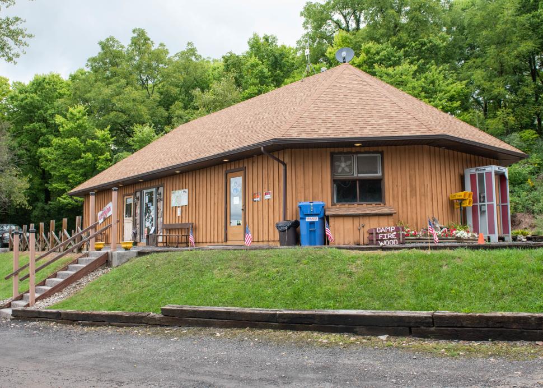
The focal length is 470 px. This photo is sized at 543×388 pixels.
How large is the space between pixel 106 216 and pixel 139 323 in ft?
14.2

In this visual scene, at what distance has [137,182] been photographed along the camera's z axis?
61.9 feet

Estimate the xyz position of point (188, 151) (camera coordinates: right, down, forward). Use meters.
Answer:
(-3.00, -1.54, 16.81)

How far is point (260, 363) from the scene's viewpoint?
5188mm

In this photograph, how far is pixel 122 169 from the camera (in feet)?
67.7

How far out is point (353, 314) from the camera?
20.8 ft

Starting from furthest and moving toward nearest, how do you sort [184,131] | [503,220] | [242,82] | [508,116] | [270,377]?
[242,82], [508,116], [184,131], [503,220], [270,377]

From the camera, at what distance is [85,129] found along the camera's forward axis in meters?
33.2

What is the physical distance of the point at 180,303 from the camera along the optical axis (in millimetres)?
8078

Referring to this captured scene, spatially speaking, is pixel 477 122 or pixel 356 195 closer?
pixel 356 195

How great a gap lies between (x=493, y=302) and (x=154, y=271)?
6.74m

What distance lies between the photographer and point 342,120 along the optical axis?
1254 cm

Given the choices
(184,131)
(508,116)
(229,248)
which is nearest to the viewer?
(229,248)

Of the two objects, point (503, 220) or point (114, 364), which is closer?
point (114, 364)

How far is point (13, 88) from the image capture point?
4041 centimetres

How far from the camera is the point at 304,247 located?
388 inches

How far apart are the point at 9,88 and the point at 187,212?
114 ft

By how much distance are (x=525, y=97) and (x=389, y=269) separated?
2448cm

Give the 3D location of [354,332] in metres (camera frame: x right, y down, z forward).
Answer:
(1.13, 1.87, 6.32)

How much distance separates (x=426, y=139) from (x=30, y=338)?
9.51m

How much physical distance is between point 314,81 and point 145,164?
7418mm

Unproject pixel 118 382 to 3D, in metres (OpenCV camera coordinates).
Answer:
(-1.51, 1.85, 4.60)

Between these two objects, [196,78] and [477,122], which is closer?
[477,122]
